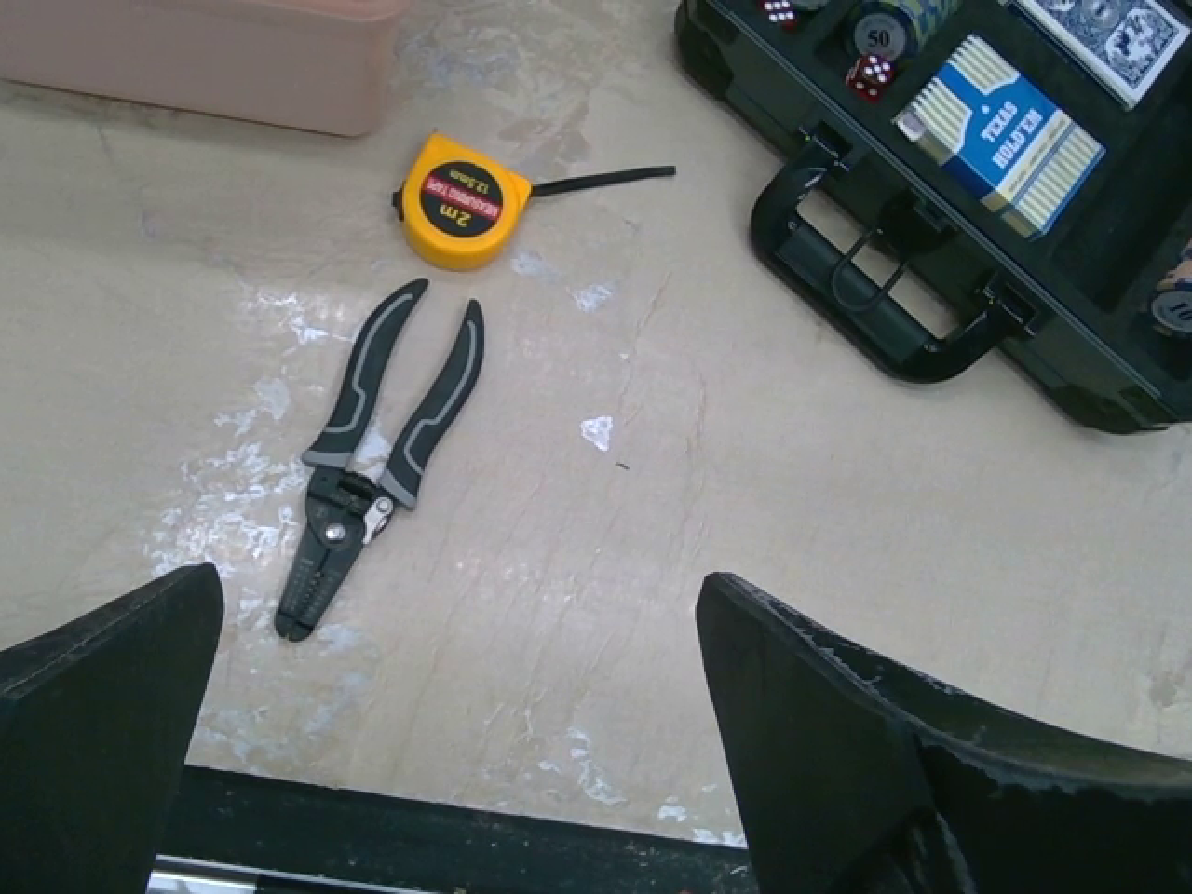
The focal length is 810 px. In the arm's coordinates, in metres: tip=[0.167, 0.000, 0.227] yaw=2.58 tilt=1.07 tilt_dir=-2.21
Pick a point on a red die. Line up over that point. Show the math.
Red die: at (868, 75)
Going straight down, the gripper lands at: (405, 614)
Error right in the picture ≈ 0.222 m
Error up in the picture ≈ 0.269 m
Picture right, in the arm's axes = (cos(yaw), sin(yaw)) = (cos(2.58), sin(2.58)) = (-0.846, 0.533)
Picture up, in the arm's axes = (-sin(yaw), cos(yaw)) = (-0.533, -0.846)
Move = error right × picture right + error up × picture up = 0.222 × (-0.846, 0.533) + 0.269 × (-0.533, -0.846) = (-0.331, -0.109) m
Target = tip + move = (0.167, 0.000) + (-0.331, -0.109) = (-0.164, -0.109) m
Length of the move = √((-0.331)² + (-0.109)²) = 0.348 m
Already lined up (within 0.02 m)? 0.348 ≥ 0.02, so no
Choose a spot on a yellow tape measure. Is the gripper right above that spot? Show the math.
Yellow tape measure: at (462, 196)
Going straight down, the gripper lands at: (405, 614)
Error right in the picture ≈ 0.018 m
Error up in the picture ≈ 0.196 m
Picture right, in the arm's axes = (cos(yaw), sin(yaw)) = (cos(2.58), sin(2.58)) = (-0.846, 0.533)
Picture up, in the arm's axes = (-sin(yaw), cos(yaw)) = (-0.533, -0.846)
Move = error right × picture right + error up × picture up = 0.018 × (-0.846, 0.533) + 0.196 × (-0.533, -0.846) = (-0.120, -0.156) m
Target = tip + move = (0.167, 0.000) + (-0.120, -0.156) = (0.047, -0.156) m
Length of the move = √((-0.120)² + (-0.156)²) = 0.197 m
Lined up (within 0.02 m)? 0.197 ≥ 0.02, so no
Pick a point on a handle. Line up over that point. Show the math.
Handle: at (425, 429)
Going straight down, the gripper lands at: (405, 614)
Error right in the picture ≈ 0.006 m
Error up in the picture ≈ 0.083 m
Picture right, in the arm's axes = (cos(yaw), sin(yaw)) = (cos(2.58), sin(2.58)) = (-0.846, 0.533)
Picture up, in the arm's axes = (-sin(yaw), cos(yaw)) = (-0.533, -0.846)
Move = error right × picture right + error up × picture up = 0.006 × (-0.846, 0.533) + 0.083 × (-0.533, -0.846) = (-0.049, -0.067) m
Target = tip + move = (0.167, 0.000) + (-0.049, -0.067) = (0.118, -0.067) m
Length of the move = √((-0.049)² + (-0.067)²) = 0.083 m
Already lined up (within 0.02 m)? 0.083 ≥ 0.02, so no
